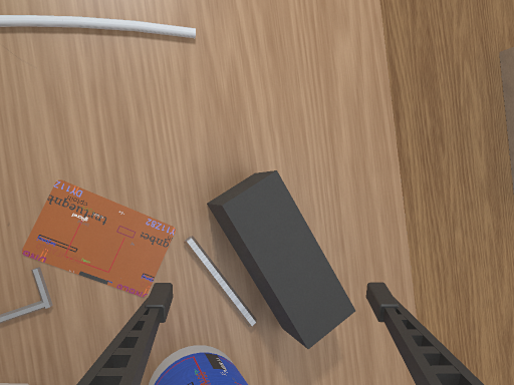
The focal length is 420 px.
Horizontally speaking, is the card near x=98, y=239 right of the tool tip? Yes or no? No.
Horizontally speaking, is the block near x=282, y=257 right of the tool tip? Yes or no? Yes.
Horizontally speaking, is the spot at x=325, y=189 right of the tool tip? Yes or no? Yes.
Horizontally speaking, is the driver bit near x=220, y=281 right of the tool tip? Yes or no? No.
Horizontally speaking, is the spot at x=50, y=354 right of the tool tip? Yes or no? No.
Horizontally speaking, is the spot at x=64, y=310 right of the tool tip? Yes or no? No.
